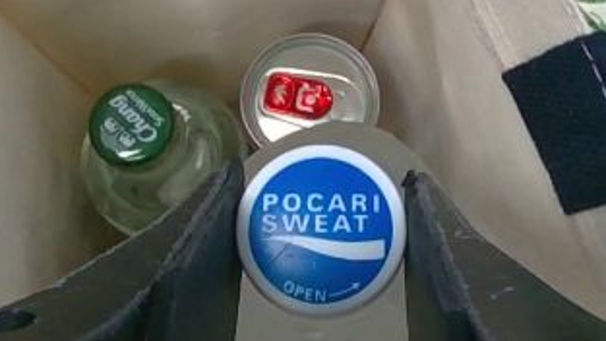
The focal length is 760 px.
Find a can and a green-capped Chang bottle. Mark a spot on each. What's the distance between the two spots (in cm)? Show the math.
Can: at (312, 80), depth ~ 28.3 cm
Green-capped Chang bottle: at (157, 134), depth ~ 23.8 cm
Difference across the image ~ 4.9 cm
Depth difference = 28.3 - 23.8 = 4.5 cm
Straight-line distance = sqrt(difference across the image**2 + depth difference**2) = sqrt(4.9**2 + 4.5**2) = 6.7 cm
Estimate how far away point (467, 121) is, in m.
0.219
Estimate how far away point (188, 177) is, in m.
0.268
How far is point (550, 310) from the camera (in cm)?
8.1
